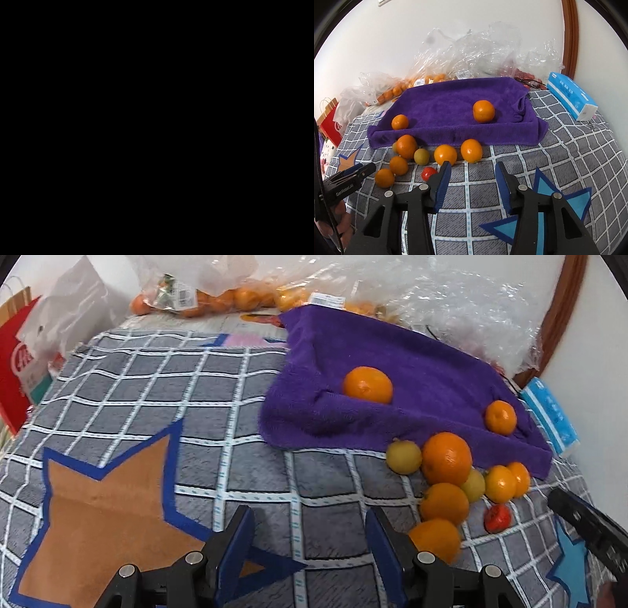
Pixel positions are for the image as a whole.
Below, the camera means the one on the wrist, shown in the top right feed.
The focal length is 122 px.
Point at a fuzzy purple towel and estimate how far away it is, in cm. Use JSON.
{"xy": [451, 109], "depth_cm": 27.2}
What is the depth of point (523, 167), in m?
0.158
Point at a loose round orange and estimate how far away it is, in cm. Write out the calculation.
Position in the image: (471, 150)
Edges: (471, 138), (471, 163)
Size in the image = 163 - 138 = 25 px
Physical size ~ 3.5 cm
Distance = focal length * physical size / size in the image = 122 * 3.5 / 25 = 17.1 cm
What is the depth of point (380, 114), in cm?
31.3
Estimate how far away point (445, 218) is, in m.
0.117
